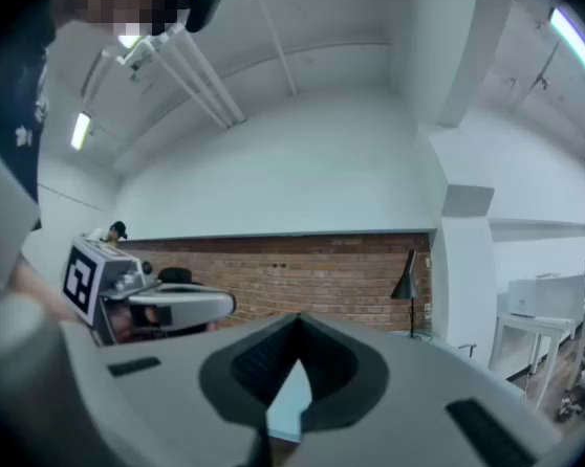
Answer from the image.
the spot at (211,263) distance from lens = 1353 mm.
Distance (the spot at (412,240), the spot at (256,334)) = 1193 mm.
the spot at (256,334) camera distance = 76 mm.
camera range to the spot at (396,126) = 1008 mm.
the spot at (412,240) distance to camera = 917 mm.
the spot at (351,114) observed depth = 1155 mm.
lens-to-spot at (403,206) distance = 865 mm.
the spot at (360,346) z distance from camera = 60 mm.
